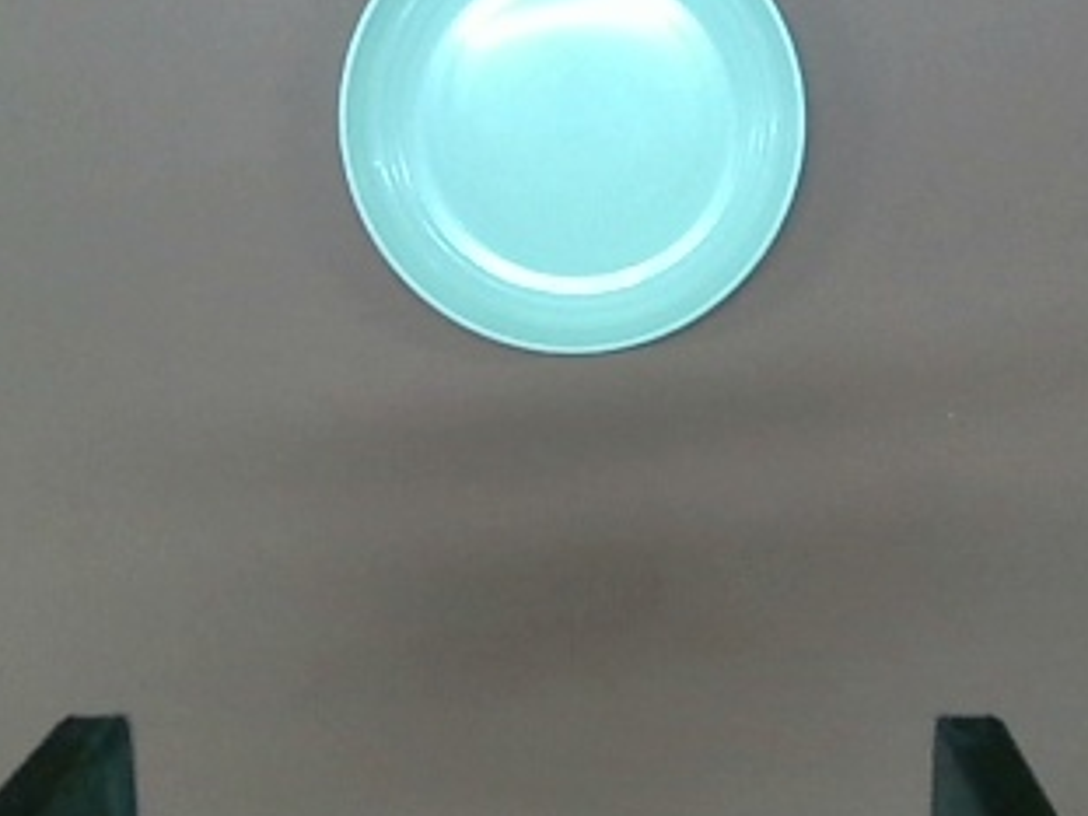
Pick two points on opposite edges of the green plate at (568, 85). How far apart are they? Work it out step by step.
Actual size ≈ 19.6 cm
Edge pixels: (341, 119), (802, 119)
Apparent size = 802 - 341 = 461 px
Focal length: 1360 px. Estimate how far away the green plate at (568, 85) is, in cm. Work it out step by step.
Distance = focal length × actual size / apparent size = 1360 × 19.6 / 461 = 57.8 cm
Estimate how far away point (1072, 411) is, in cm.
60.9
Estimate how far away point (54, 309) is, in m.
0.609
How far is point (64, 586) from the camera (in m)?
0.622
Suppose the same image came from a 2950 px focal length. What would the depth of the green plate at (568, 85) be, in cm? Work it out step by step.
Distance = focal length × actual size / apparent size = 2950 × 19.6 / 461 = 125.4 cm
